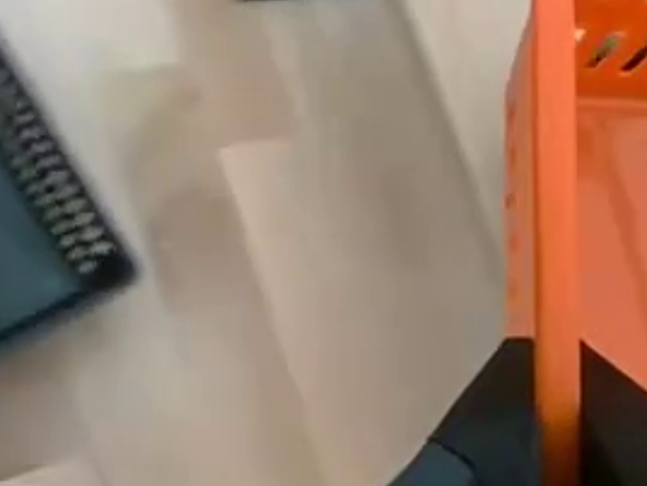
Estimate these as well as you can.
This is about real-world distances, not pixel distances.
Between pixel (645, 228) and pixel (414, 160), what's the distance? Reply in plain English. The distance separating pixel (645, 228) and pixel (414, 160) is roughly 10 inches.
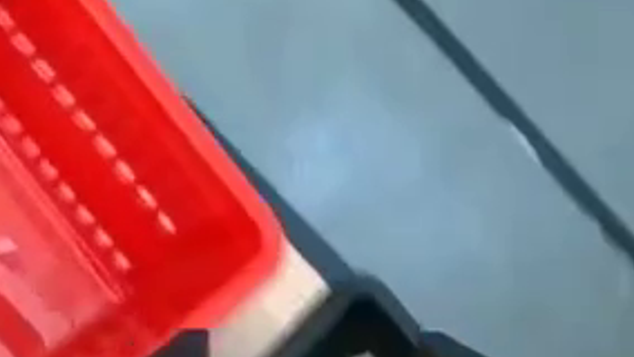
Between pixel (420, 302) and pixel (175, 14), what's the distance? Reply in plain English. The distance separating pixel (420, 302) and pixel (175, 14) is roughly 23 inches.
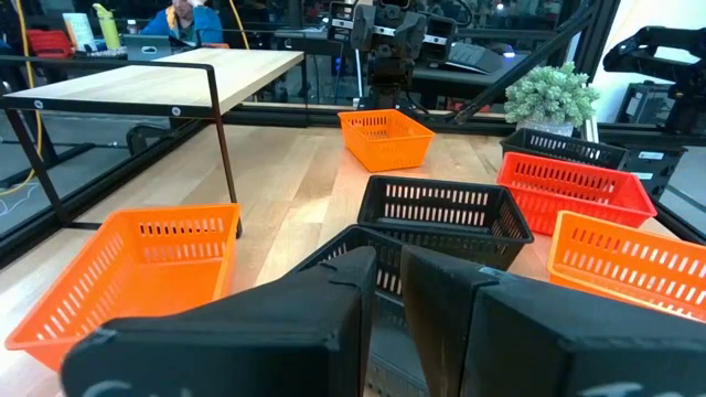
Between pixel (449, 162) and pixel (397, 156), what's the distance? Reply in plain English. The distance separating pixel (449, 162) and pixel (397, 156) is roughly 4 inches.
